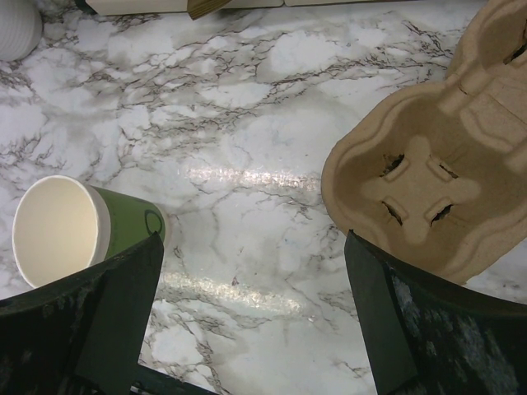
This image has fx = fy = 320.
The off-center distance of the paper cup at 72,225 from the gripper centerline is 6.3 in left.
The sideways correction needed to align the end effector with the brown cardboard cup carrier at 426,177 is 4.5 in right.
